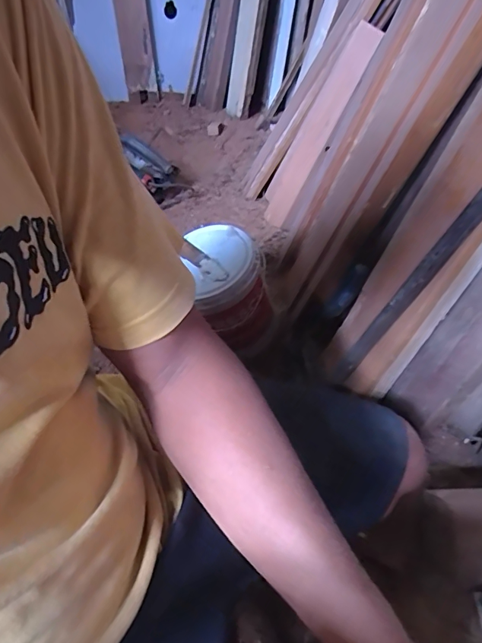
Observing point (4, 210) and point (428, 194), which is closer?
point (4, 210)

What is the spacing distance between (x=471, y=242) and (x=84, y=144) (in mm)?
413

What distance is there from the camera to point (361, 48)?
3.223 feet

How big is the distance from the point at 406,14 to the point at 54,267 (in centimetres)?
88.1

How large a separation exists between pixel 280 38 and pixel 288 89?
7.31 inches

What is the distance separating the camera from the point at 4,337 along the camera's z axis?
205 mm

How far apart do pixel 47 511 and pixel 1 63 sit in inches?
8.82

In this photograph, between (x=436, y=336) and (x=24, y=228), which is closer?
(x=24, y=228)

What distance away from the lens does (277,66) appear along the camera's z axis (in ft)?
5.881

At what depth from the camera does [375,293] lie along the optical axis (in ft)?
2.262

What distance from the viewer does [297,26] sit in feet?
5.832

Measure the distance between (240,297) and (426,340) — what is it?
28.6cm

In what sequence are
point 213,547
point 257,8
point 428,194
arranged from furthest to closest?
point 257,8
point 428,194
point 213,547

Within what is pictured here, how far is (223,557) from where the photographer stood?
1.136 feet

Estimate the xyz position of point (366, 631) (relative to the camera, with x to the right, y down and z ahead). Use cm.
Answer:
(7.1, 17.4, 24.6)

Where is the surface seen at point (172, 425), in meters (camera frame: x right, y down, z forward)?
(-0.051, 0.078, 0.328)

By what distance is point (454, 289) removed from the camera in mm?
523

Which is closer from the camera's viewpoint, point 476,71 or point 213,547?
point 213,547

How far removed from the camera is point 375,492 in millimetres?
524

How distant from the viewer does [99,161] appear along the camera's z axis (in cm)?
24.9

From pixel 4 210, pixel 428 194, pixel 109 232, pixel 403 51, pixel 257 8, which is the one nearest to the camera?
pixel 4 210

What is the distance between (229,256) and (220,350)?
417mm

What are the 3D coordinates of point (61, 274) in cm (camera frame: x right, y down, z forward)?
(-9.7, -2.5, 23.8)
